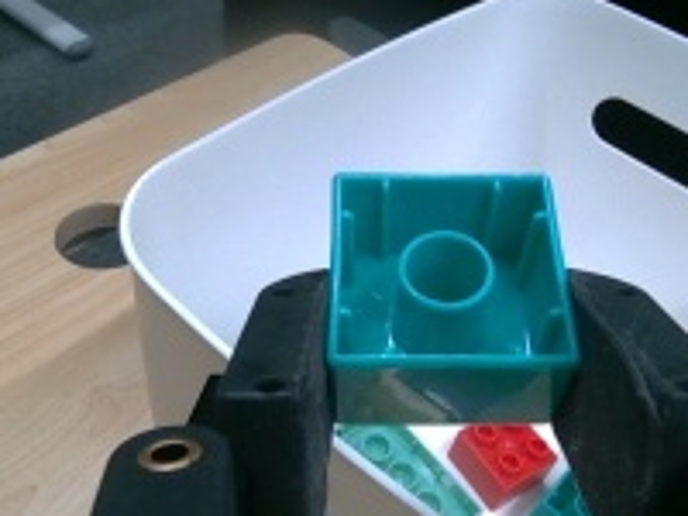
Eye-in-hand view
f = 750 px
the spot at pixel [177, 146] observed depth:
45.5 centimetres
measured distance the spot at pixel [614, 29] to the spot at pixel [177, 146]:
25.4 centimetres
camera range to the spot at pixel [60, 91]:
154.9 centimetres
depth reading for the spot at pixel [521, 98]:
36.2 centimetres
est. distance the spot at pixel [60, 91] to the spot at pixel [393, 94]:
141.6 centimetres
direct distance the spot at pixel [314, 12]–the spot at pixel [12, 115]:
61.5 centimetres
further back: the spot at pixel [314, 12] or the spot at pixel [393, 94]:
the spot at pixel [314, 12]
